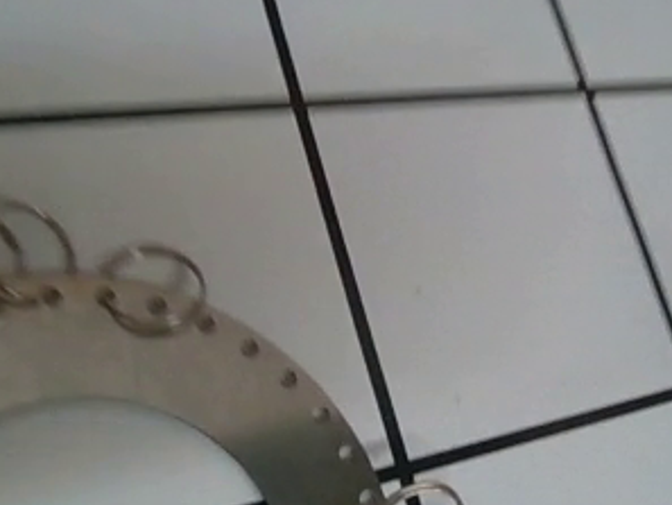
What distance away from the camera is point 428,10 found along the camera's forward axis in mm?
274

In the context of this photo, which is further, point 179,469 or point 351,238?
point 351,238

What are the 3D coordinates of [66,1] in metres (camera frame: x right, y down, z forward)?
(-0.066, -0.062, 0.232)

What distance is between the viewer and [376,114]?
25.3cm

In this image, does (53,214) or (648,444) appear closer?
(53,214)

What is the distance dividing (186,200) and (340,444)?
0.070 m

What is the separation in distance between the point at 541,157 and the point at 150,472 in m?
0.147

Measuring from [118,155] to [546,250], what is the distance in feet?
0.394

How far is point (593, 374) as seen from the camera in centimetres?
24.6

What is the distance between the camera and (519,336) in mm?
242

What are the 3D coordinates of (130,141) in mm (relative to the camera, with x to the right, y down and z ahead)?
(-49, -27, 223)

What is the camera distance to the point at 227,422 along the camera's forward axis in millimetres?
205

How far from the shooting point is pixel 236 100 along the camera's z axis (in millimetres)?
238

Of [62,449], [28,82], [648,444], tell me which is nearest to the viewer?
[62,449]

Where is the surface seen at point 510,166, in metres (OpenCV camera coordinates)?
(0.052, -0.025, 0.263)

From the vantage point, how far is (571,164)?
0.892 ft

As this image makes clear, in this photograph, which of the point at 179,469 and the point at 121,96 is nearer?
the point at 179,469

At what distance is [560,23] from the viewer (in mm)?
293

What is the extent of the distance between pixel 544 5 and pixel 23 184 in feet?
0.572

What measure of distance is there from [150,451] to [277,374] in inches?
1.35

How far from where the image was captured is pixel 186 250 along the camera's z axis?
218mm

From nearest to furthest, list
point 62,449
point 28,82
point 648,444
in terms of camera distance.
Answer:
point 62,449
point 28,82
point 648,444

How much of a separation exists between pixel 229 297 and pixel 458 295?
6.3cm
